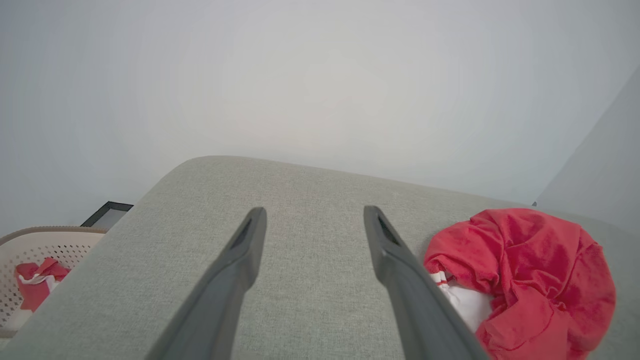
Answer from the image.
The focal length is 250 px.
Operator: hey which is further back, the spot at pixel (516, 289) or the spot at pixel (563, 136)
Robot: The spot at pixel (563, 136)
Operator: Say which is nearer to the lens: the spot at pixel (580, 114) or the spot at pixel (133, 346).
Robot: The spot at pixel (133, 346)
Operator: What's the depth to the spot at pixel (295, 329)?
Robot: 23.7 cm
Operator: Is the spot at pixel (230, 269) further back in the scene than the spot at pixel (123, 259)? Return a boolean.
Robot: False
